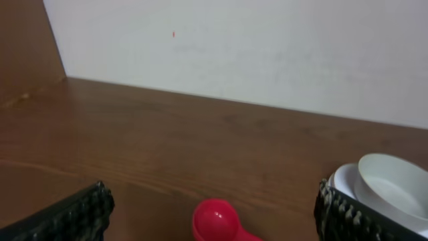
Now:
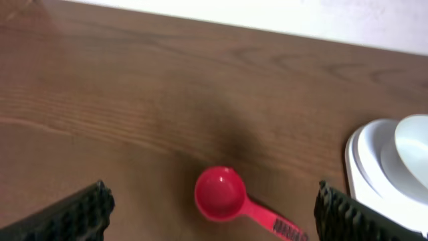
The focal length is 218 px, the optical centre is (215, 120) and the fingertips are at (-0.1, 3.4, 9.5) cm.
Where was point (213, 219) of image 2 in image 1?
out of view
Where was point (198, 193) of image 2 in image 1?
[195, 221]
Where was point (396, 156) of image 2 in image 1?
[363, 183]
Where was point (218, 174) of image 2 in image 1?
[214, 205]
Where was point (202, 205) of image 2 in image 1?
[200, 232]
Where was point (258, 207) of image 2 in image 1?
[252, 236]
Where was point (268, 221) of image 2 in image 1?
out of view
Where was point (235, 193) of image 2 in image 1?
[230, 223]
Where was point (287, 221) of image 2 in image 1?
out of view
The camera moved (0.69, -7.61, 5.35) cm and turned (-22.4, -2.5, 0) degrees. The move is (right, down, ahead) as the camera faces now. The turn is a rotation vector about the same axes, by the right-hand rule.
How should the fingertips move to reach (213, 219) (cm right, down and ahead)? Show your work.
Same point in image 1: out of view, so can't triangulate
Depth ≈ 25.6 cm
Right of the camera = (x - centre x) · depth / focal length = (213 - 215) · 25.6 / 218 = -0.2 cm
Down from the camera = (y - centre y) · depth / focal length = (219 - 120) · 25.6 / 218 = 11.6 cm
From the fingertips = (right, down, depth) - fingertips = (-0.2, 11.6, 25.6) - (-0.1, 3.4, 9.5) = (-0.1, 8.2, 16.1) cm
Between the fingers? no
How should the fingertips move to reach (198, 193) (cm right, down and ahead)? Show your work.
Same point in image 1: (195, 221)
Lens distortion: small
Corrected for the turn = (195, 221) rotated by (22.4, 2.5, 0) degrees = (206, 129)
Parallax in y = 129 - 193 = -64 px
Pixels from centre = 129 - 120 = 9 px
Depth = (focal length · move down - pixels from centre · move ahead) / parallax = (218 · (-7.61) - 9 · 5.35) / (-64) = (-1658.98 - 48.15) / (-64) = -1707.13 / (-64) = 26.7 cm
Right of the camera = (x - centre x) · depth / focal length = (198 - 215) · 26.7 / 218 = -2.1 cm
Down from the camera = (y - centre y) · depth / focal length = (193 - 120) · 26.7 / 218 = 8.9 cm
From the fingertips = (right, down, depth) - fingertips = (-2.1, 8.9, 26.7) - (-0.1, 3.4, 9.5) = (-2.0, 5.5, 17.2) cm
Between the fingers? no
